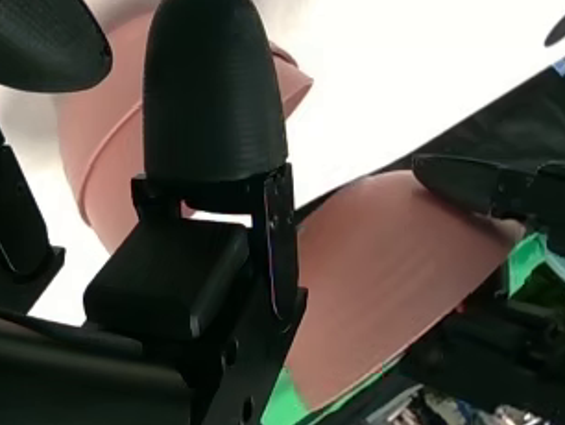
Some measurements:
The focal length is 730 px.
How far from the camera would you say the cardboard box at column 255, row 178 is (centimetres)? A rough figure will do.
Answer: Not found.
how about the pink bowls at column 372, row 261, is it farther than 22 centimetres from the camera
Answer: Yes.
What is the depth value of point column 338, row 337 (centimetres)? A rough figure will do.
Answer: ~31 centimetres.
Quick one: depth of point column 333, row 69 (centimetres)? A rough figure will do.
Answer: ~51 centimetres.
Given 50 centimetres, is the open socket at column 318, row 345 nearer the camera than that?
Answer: Open socket not visible.
